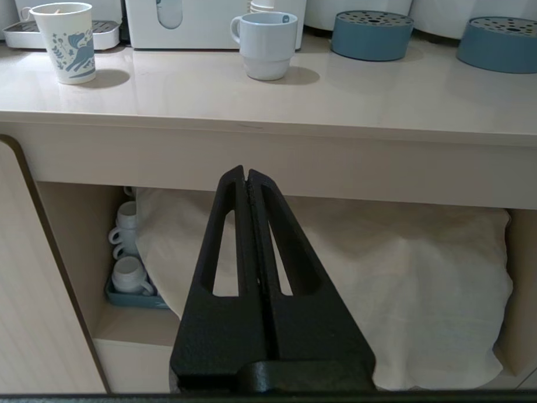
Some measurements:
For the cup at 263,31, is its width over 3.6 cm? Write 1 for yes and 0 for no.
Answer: 1
